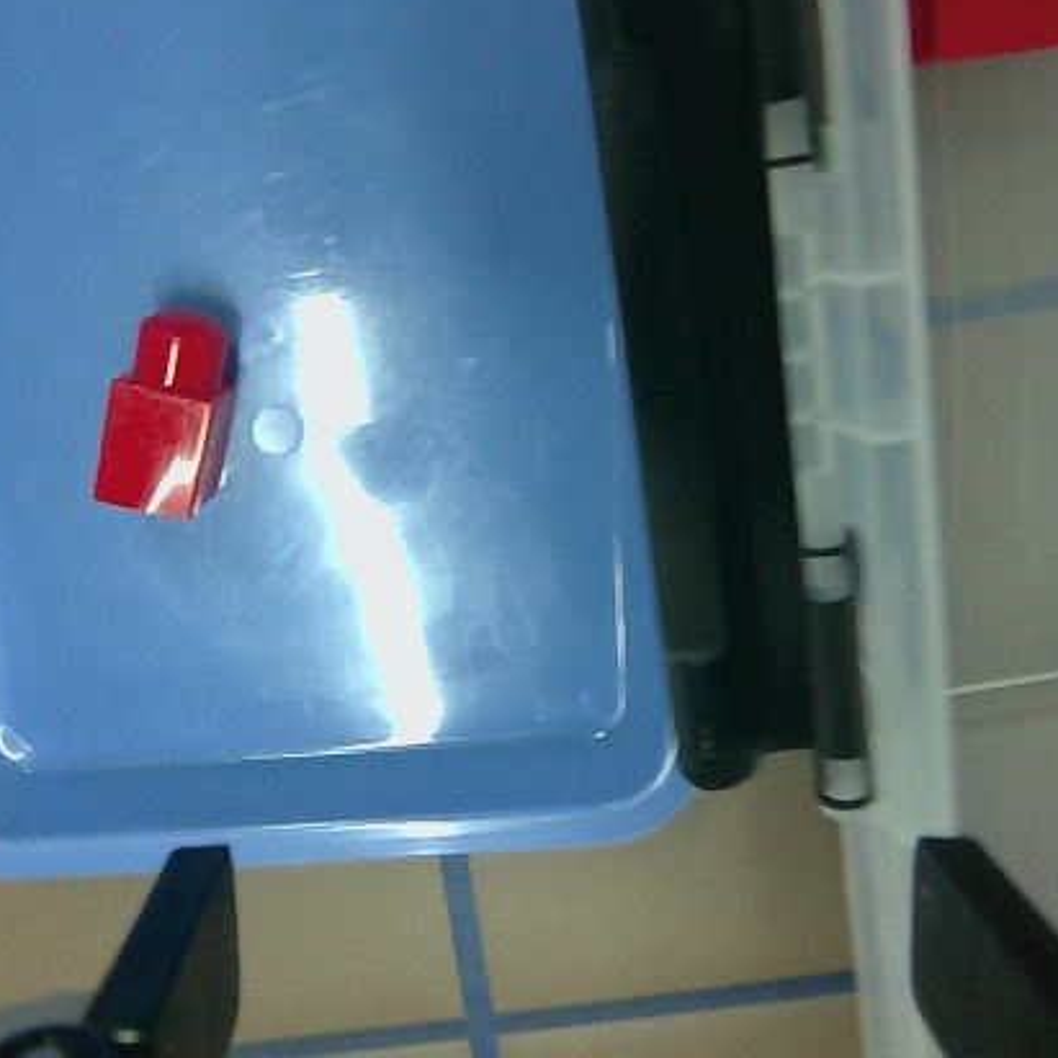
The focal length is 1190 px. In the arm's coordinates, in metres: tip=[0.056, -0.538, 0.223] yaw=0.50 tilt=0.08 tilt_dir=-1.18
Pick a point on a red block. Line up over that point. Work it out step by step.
Red block: pixel (173, 402)
Spot straight below the gripper: (524, 486)
Error right in the picture ≈ -0.102 m
Error up in the picture ≈ 0.034 m
Picture right, in the arm's axes = (cos(yaw), sin(yaw)) = (cos(0.50), sin(0.50)) = (0.878, 0.479)
Picture up, in the arm's axes = (-sin(yaw), cos(yaw)) = (-0.479, 0.878)
Move = error right · picture right + error up · picture up = -0.102 · (0.878, 0.479) + 0.034 · (-0.479, 0.878) = (-0.106, -0.019) m
Target = tip + move = (0.056, -0.538) + (-0.106, -0.019) = (-0.050, -0.557) m
Length of the move = √((-0.106)² + (-0.019)²) = 0.108 m
Lined up before moving (within 0.02 m)? 0.108 ≥ 0.02, so no
